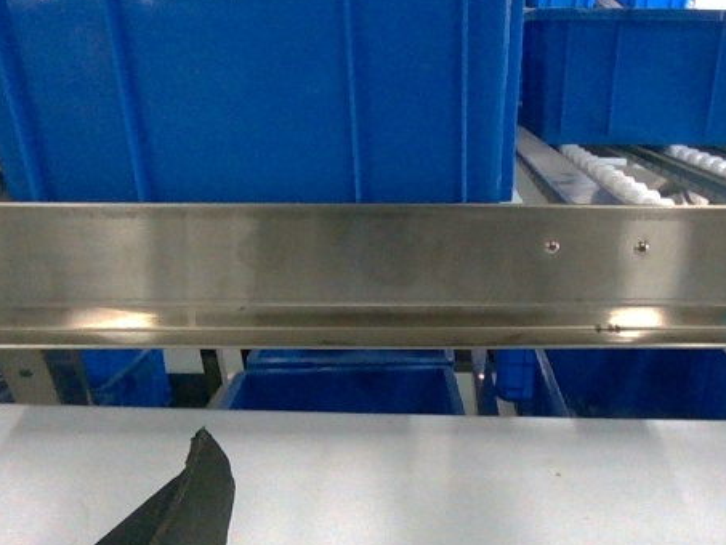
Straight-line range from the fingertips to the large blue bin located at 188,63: 363 millimetres.
